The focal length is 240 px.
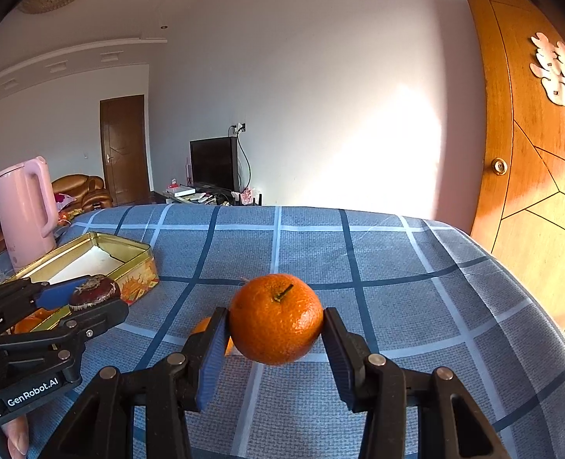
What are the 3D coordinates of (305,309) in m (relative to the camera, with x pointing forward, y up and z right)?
(0.101, -0.035, 0.010)

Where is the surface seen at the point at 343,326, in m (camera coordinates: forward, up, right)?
(0.093, -0.040, 0.026)

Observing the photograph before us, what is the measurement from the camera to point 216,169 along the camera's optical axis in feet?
6.33

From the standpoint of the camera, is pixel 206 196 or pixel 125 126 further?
pixel 125 126

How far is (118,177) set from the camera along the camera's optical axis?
3.52 m

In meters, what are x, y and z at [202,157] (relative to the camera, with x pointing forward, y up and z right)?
(2.047, 0.674, -0.731)

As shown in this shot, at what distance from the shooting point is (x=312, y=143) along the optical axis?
1.38 meters

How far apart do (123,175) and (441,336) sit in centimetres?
470.7

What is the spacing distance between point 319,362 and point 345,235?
0.20 m

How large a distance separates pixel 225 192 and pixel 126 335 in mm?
1752

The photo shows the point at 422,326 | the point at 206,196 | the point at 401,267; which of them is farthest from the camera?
the point at 206,196

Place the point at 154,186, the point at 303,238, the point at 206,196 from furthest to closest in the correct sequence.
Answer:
the point at 154,186 → the point at 206,196 → the point at 303,238

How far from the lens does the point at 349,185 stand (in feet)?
4.18

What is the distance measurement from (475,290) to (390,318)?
0.12 m

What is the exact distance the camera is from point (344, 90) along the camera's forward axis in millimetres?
1116

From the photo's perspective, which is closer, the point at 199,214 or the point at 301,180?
the point at 199,214

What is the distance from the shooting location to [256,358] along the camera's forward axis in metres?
0.10

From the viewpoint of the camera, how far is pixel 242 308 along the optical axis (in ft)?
0.33

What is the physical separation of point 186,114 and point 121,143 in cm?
197.1

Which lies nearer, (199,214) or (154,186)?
(199,214)

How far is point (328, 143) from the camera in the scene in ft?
4.25

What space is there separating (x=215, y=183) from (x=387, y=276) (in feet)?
6.23

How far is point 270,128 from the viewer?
62.42 inches
